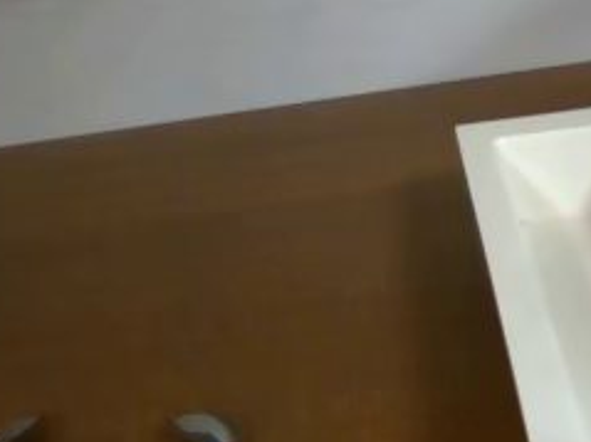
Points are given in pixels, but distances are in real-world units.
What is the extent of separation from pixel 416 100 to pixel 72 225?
0.837ft

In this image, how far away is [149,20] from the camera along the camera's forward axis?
0.596 metres

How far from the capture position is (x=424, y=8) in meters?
0.575

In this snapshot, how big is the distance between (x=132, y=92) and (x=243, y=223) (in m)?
0.201

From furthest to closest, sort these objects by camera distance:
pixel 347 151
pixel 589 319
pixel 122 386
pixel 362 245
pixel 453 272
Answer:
pixel 347 151
pixel 362 245
pixel 453 272
pixel 122 386
pixel 589 319

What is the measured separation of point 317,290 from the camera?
41.0 cm

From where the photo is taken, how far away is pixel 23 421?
1.206ft

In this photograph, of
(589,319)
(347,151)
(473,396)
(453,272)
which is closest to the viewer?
(473,396)

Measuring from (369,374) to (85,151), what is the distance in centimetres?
34.9

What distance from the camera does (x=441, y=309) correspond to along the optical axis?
0.377 metres

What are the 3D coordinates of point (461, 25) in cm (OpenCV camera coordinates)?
(12.1, -14.2, 57.8)

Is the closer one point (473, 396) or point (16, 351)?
point (473, 396)

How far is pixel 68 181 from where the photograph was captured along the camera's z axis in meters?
0.578

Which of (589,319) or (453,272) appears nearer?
(589,319)

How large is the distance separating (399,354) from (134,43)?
0.357 metres

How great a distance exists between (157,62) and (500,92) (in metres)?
0.257

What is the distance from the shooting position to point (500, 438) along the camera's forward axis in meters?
0.306

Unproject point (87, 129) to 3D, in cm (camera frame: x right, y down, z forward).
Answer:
(-16.4, -7.3, 64.3)

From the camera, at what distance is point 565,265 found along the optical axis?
385 millimetres

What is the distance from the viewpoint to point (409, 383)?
340 mm

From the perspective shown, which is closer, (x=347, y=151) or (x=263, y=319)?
(x=263, y=319)

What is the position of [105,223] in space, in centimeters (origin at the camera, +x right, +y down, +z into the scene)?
(-12.0, 0.1, 51.2)
